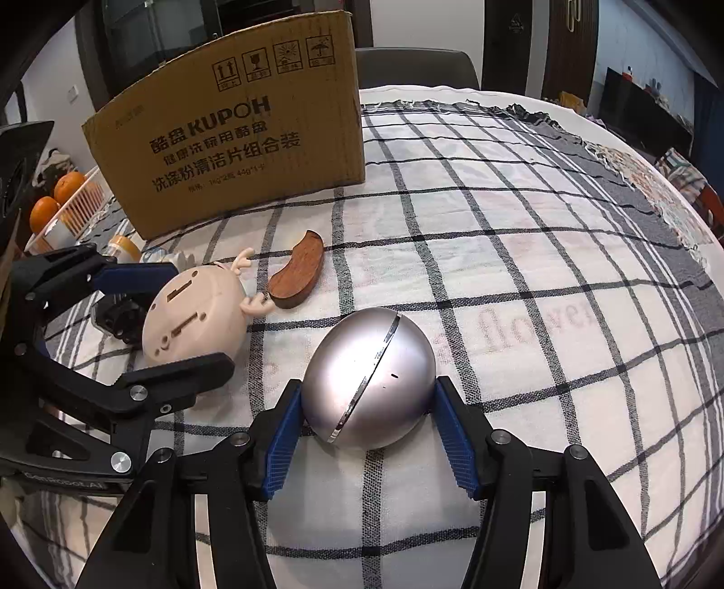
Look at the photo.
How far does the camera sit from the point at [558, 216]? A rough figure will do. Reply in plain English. The point at [558, 216] lies at roughly 0.19 metres from the camera.
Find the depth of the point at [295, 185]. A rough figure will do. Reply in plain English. The camera depth at the point at [295, 185] is 0.21 metres.
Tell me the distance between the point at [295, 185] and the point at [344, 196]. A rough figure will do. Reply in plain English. The vector from the point at [295, 185] to the point at [344, 196] has a length of 0.04 metres.
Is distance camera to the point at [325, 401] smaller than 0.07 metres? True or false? false
